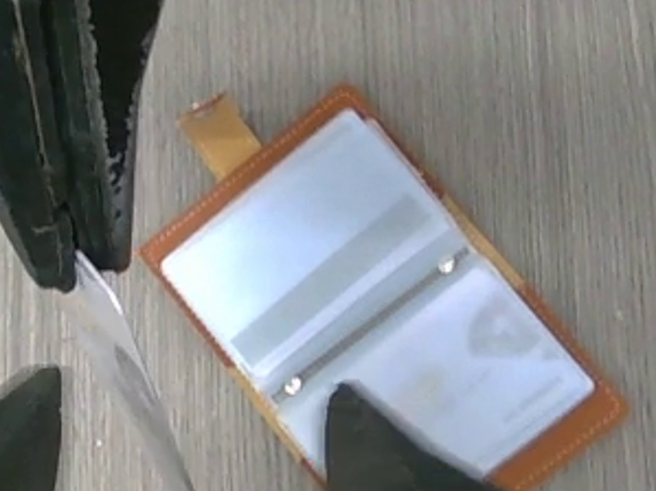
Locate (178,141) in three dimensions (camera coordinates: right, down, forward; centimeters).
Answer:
(-5.9, -4.1, 33.5)

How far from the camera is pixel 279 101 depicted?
33.6 cm

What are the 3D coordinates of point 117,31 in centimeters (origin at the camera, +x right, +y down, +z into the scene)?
(-2.3, -2.4, 9.4)

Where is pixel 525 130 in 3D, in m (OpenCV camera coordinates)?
(0.071, -0.042, 0.331)

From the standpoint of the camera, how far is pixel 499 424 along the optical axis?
30.9 centimetres

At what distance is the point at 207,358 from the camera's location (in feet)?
1.065

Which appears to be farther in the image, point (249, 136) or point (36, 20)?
point (249, 136)

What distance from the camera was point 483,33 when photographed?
336 mm

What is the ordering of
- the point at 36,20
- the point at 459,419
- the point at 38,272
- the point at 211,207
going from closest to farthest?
the point at 36,20 < the point at 38,272 < the point at 459,419 < the point at 211,207

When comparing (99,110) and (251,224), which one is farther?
(251,224)

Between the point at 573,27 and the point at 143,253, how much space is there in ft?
0.594

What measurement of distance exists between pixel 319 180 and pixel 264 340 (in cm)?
6.3

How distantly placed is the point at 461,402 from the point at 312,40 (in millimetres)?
147

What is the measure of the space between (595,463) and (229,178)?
16.8 cm

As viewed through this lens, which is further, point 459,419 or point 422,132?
point 422,132

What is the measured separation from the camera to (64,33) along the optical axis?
9.0 centimetres

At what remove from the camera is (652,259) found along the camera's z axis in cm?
32.4

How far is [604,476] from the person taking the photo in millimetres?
315

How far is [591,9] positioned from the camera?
0.336 m

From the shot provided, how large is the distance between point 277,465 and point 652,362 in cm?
13.9

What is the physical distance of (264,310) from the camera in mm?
318

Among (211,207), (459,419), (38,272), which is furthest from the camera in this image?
(211,207)

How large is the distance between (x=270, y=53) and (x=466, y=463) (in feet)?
0.557
